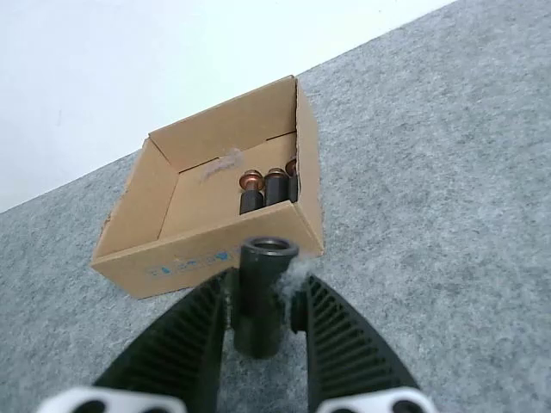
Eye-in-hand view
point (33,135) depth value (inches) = 18
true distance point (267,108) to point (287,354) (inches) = 8
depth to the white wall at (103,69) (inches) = 16
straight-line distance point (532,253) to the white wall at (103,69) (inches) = 16
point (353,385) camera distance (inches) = 3
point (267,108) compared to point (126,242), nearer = point (126,242)
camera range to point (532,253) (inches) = 7
